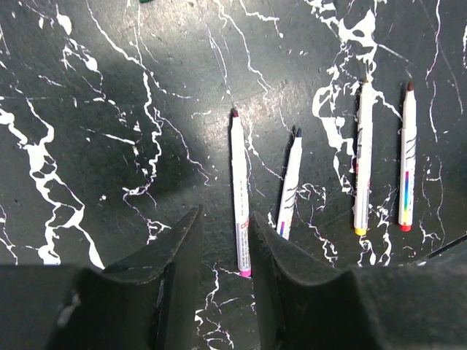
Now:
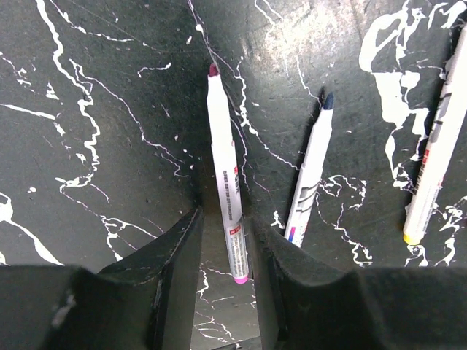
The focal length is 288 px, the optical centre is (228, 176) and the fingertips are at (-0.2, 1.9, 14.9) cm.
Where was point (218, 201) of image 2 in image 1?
[232, 204]
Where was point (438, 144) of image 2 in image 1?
[362, 158]
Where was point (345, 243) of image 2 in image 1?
[317, 240]
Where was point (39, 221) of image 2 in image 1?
[99, 225]
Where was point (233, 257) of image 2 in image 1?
[242, 249]
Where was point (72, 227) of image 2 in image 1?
[123, 231]
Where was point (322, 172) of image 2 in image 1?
[298, 180]
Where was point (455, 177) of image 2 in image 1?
[377, 184]
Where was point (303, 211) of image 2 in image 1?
[289, 207]
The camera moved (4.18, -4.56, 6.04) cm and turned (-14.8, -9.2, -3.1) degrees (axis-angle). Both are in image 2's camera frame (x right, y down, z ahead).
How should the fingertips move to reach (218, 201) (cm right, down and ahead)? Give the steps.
In image 1: (232, 204)
Lens distortion: small
Corrected for the turn = (232, 204) rotated by (14.8, 9.2, 3.1) degrees = (280, 130)
Disparity in y = 130 - 201 = -71 px
Pixels from centre = 130 - 176 = -46 px
Depth = (focal length * move down - pixels from centre * move ahead) / disparity = (288 * (-4.56) - (-46) * 6.04) / (-71) = (-1313.28 - (-277.84)) / (-71) = -1035.44 / (-71) = 14.6 cm
Right of the camera = (x - centre x) * depth / focal length = (218 - 228) * 14.6 / 288 = -0.5 cm
Down from the camera = (y - centre y) * depth / focal length = (201 - 176) * 14.6 / 288 = 1.3 cm
From the fingertips = (right, down, depth) - fingertips = (-0.5, 1.3, 14.6) - (-0.2, 1.9, 14.9) = (-0.3, -0.6, -0.3) cm
Between the fingers? yes
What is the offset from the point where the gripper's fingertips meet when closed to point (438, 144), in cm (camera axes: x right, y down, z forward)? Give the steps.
In image 1: (362, 158)
Lens distortion: small
Corrected for the turn = (362, 158) rotated by (14.8, 9.2, 3.1) degrees = (436, 84)
Disparity in y = 84 - 144 = -60 px
Pixels from centre = 84 - 176 = -92 px
Depth = (focal length * move down - pixels from centre * move ahead) / disparity = (288 * (-4.56) - (-92) * 6.04) / (-60) = (-1313.28 - (-555.68)) / (-60) = -757.6 / (-60) = 12.6 cm
Right of the camera ≈ 9.4 cm
Down from the camera ≈ -1.5 cm
From the fingertips = (right, down, depth) - fingertips = (9.4, -1.5, 12.6) - (-0.2, 1.9, 14.9) = (9.6, -3.4, -2.3) cm
Between the fingers? no
